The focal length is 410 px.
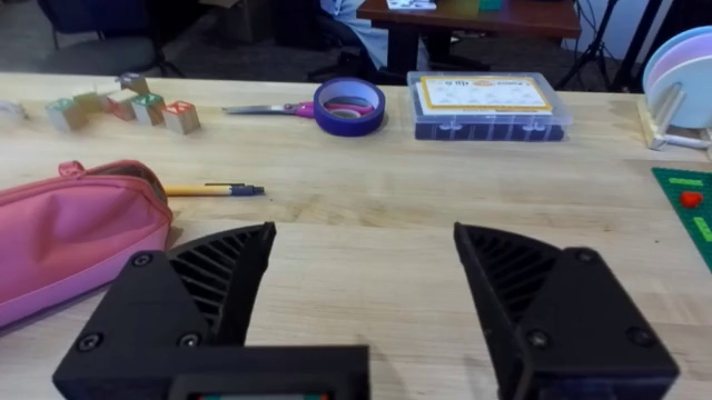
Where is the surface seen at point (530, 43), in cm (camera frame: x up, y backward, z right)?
(113.2, -305.1, 127.0)

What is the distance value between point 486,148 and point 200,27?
12.084 ft

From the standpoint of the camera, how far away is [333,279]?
13.90 inches

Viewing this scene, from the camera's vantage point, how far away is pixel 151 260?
0.465ft

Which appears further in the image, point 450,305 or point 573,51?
point 573,51

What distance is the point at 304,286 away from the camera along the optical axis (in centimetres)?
34.8

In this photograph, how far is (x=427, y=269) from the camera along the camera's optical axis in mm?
362

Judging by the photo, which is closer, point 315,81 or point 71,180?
point 71,180

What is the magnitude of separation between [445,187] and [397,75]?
3.749 ft

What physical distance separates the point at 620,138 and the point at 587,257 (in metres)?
0.479

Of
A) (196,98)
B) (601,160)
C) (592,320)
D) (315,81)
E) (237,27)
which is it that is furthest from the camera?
(237,27)

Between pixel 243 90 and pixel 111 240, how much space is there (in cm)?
35.2

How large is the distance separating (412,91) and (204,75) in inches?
103.36

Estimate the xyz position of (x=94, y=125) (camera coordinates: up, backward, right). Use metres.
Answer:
(0.094, -0.547, -0.359)

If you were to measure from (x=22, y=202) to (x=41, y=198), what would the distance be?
0.012 m

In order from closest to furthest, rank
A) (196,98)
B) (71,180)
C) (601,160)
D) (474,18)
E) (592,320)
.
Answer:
1. (592,320)
2. (71,180)
3. (601,160)
4. (196,98)
5. (474,18)

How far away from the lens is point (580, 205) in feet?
1.405

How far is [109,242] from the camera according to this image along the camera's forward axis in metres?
0.333

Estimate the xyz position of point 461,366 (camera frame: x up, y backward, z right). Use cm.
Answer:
(-12.5, -29.5, 7.3)

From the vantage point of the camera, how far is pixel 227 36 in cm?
337.3

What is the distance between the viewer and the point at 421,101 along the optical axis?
1.728ft

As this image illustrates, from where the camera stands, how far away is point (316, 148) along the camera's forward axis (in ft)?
1.660
